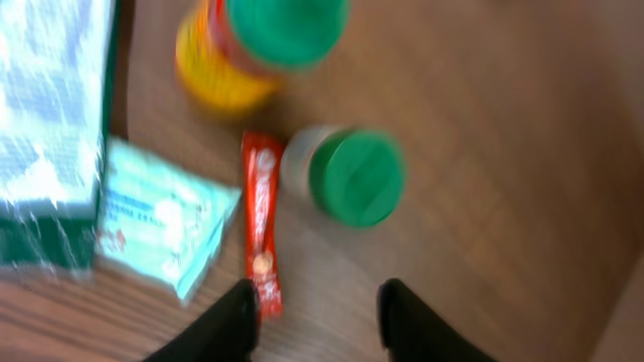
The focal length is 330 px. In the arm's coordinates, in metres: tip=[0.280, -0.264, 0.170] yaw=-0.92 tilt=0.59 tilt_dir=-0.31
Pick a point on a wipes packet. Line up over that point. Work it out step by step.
Wipes packet: pixel (166, 211)
Going straight down, the gripper lands at: (215, 202)
Gap right in the picture ≈ -0.032 m
Gap up in the picture ≈ -0.003 m
Picture right, in the arm's axes = (cos(yaw), sin(yaw)) = (cos(-0.92), sin(-0.92)) = (0.606, -0.796)
Picture up, in the arm's axes = (-sin(yaw), cos(yaw)) = (0.796, 0.606)
Move = gap right · picture right + gap up · picture up = -0.032 · (0.606, -0.796) + (-0.003) · (0.796, 0.606) = (-0.022, 0.024) m
Goal = tip + move = (0.280, -0.264) + (-0.022, 0.024) = (0.258, -0.240) m
Distance to move = √((-0.022)² + 0.024²) = 0.033 m
Lined up before moving (within 0.02 m)? 0.033 ≥ 0.02, so no
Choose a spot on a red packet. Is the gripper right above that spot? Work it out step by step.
Red packet: pixel (263, 150)
Going straight down, the gripper lands at: (215, 202)
Gap right in the picture ≈ 0.039 m
Gap up in the picture ≈ 0.037 m
Picture right, in the arm's axes = (cos(yaw), sin(yaw)) = (cos(-0.92), sin(-0.92)) = (0.606, -0.796)
Picture up, in the arm's axes = (-sin(yaw), cos(yaw)) = (0.796, 0.606)
Move = gap right · picture right + gap up · picture up = 0.039 · (0.606, -0.796) + 0.037 · (0.796, 0.606) = (0.053, -0.009) m
Goal = tip + move = (0.280, -0.264) + (0.053, -0.009) = (0.333, -0.273) m
Distance to move = √(0.053² + (-0.009)²) = 0.054 m
Lined up (within 0.02 m)? 0.054 ≥ 0.02, so no
